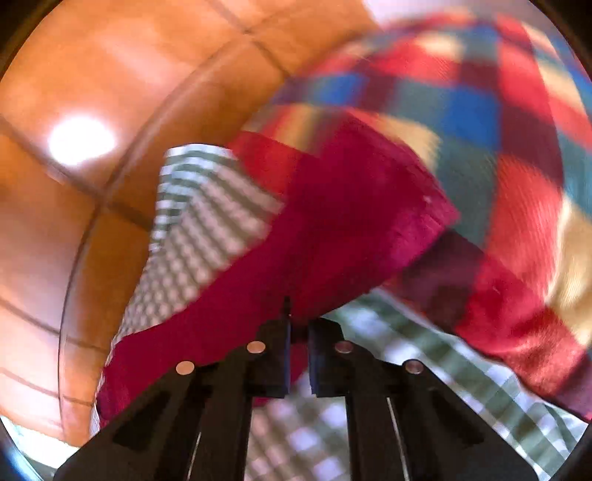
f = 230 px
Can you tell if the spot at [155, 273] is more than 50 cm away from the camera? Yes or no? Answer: no
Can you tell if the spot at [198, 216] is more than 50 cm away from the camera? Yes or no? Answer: no
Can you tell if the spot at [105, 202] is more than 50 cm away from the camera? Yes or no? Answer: no
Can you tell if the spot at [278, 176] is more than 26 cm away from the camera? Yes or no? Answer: no
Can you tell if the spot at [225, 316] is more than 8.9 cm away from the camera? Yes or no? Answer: yes
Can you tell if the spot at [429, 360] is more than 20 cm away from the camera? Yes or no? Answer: no
